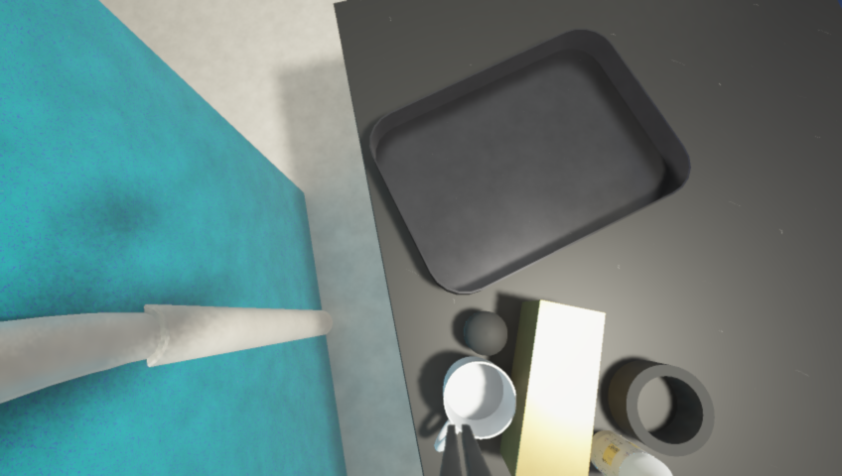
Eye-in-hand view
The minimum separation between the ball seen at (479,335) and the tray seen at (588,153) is 2.5 cm.
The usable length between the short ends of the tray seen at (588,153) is 38.5 cm.
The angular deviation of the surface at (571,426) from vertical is 90°.
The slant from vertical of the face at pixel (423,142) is 90°.
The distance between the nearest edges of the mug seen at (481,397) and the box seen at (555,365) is 0.5 cm.
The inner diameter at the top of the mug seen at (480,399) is 8.0 cm.
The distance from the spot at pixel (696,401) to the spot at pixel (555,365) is 19.4 cm.
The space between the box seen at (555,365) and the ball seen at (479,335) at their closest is 1.9 cm.
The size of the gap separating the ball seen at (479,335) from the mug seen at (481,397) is 0.5 cm.
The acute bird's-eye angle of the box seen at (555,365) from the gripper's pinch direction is 78°.
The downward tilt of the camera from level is 78°.
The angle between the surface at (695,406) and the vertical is 0°.
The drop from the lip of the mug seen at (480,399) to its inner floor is 6.7 cm.
